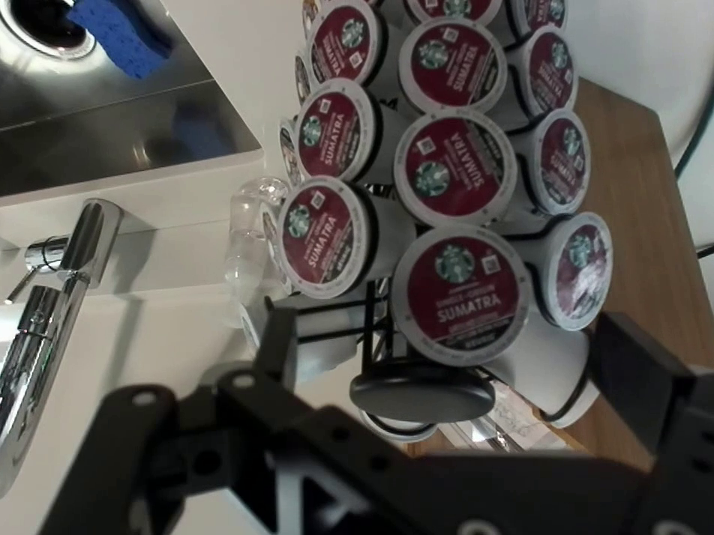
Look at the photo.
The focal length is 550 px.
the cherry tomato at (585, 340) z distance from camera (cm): not in frame
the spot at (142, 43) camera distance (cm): 69
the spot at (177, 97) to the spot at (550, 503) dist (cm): 82
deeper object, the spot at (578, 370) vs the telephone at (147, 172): telephone not found
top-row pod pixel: (463, 294)
